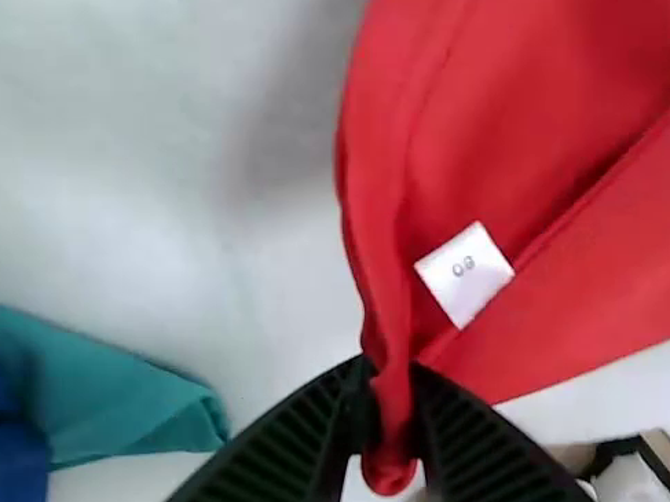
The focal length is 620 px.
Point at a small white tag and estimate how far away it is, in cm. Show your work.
Position in the image: (467, 271)
Edges: (434, 298), (500, 253)
Size in pixels = sqrt((500 - 434)^2 + (298 - 253)^2) = 80 px
True size: about 2.2 cm
Distance = focal length * true size / size in pixels = 620 * 2.2 / 80 = 17.1 cm
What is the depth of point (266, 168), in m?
0.166
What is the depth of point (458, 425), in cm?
10.8
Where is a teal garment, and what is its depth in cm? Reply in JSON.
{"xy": [99, 402], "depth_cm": 18.8}
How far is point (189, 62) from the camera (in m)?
0.149
